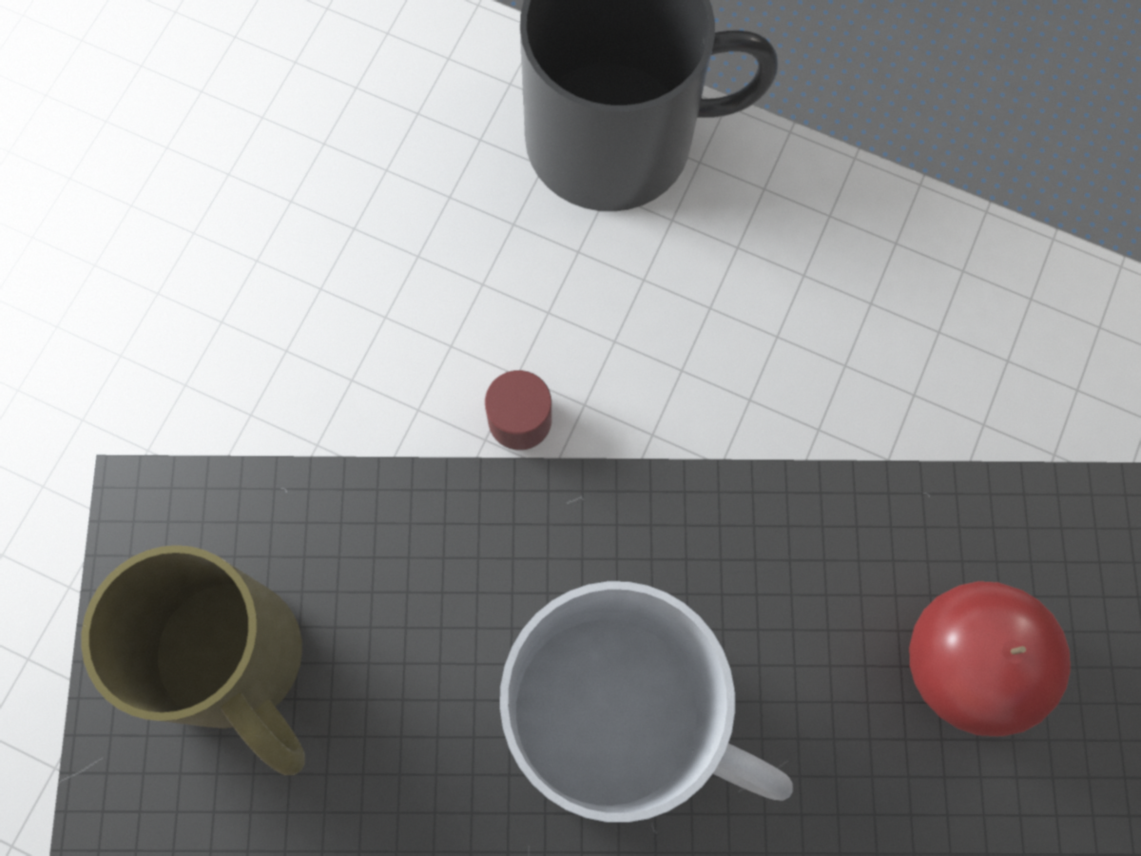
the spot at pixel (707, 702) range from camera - 51.6 cm
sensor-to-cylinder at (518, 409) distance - 56.9 cm
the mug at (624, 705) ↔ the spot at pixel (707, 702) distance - 5.5 cm
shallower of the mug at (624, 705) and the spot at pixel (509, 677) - The spot at pixel (509, 677)
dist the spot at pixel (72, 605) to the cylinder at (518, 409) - 23.3 cm
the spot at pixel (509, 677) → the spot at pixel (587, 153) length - 25.7 cm
